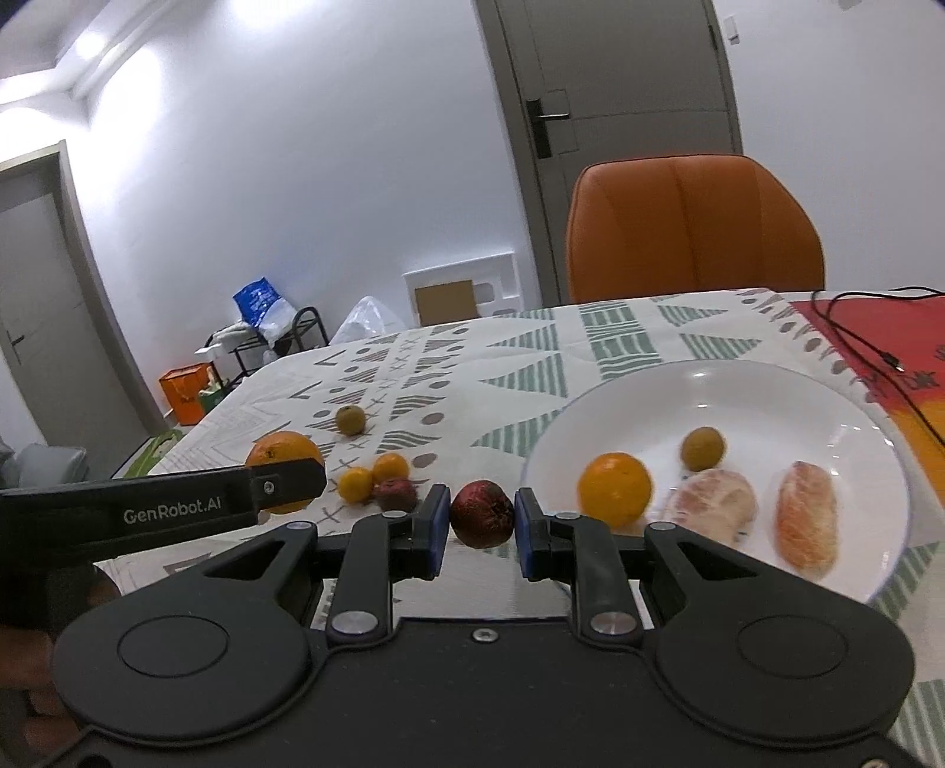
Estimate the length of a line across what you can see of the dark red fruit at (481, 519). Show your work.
Real size ≈ 1.9 cm
Edges: (481, 480), (481, 548)
Size in the image = 548 − 480 = 68 px
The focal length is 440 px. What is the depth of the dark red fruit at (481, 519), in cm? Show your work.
Depth = focal length × real size ÷ size in the image = 440 × 1.9 ÷ 68 = 12.3 cm
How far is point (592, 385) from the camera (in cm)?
34.1
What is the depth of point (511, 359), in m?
0.411
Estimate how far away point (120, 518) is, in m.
0.084
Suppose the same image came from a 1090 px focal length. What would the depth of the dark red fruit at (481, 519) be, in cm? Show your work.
Depth = focal length × real size ÷ size in the image = 1090 × 1.9 ÷ 68 = 30.5 cm
